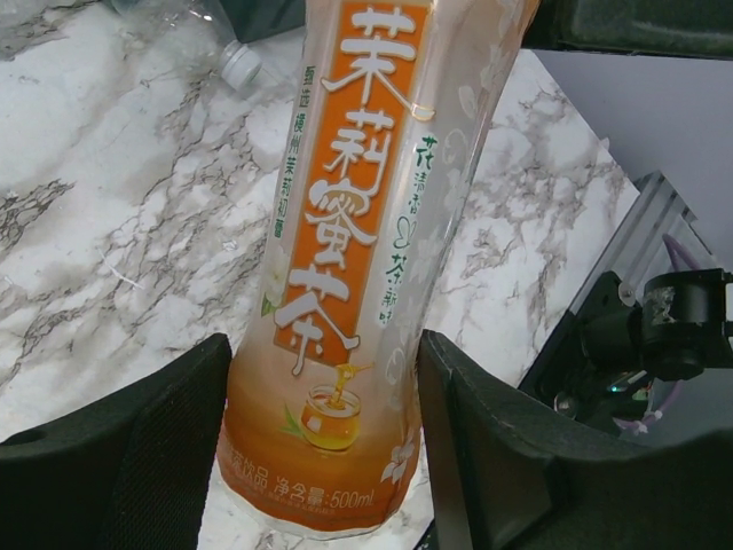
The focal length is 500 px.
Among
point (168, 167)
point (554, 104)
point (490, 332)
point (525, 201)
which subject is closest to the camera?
point (168, 167)

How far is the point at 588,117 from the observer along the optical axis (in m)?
0.707

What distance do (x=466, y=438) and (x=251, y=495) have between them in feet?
0.213

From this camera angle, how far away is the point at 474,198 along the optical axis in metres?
0.529

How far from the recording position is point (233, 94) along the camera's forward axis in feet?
1.383

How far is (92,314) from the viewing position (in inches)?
12.81

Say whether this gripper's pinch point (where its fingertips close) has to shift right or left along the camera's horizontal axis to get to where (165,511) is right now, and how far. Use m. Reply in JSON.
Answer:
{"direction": "left", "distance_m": 0.025}

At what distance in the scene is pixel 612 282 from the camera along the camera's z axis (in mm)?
591

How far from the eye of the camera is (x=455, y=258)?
492 mm

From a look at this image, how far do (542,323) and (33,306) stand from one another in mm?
456

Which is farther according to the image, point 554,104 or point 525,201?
point 554,104

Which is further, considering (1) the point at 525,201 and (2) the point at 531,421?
(1) the point at 525,201

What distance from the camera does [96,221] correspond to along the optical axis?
34.2 cm

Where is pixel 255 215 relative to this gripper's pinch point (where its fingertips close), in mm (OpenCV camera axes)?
(-77, -68, 254)

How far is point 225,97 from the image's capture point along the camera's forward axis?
41.7 centimetres

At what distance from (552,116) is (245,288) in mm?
464

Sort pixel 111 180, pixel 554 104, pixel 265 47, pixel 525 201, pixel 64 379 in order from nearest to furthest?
pixel 64 379 < pixel 111 180 < pixel 265 47 < pixel 525 201 < pixel 554 104

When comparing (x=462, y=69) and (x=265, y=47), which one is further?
(x=265, y=47)

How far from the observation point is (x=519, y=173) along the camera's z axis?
57.4 centimetres

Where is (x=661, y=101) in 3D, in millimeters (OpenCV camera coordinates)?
(376, -222, 646)

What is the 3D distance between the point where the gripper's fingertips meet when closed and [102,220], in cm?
26.9

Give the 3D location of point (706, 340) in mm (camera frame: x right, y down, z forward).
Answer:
(279, 54, 415)

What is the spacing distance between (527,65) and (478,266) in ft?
0.994

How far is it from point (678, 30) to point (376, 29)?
59 millimetres

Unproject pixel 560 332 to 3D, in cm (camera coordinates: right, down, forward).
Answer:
(20.5, 6.1, 53.3)

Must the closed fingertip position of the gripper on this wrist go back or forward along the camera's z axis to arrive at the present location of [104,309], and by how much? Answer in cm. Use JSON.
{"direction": "forward", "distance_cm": 18.1}

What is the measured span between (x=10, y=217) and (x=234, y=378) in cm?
28.1
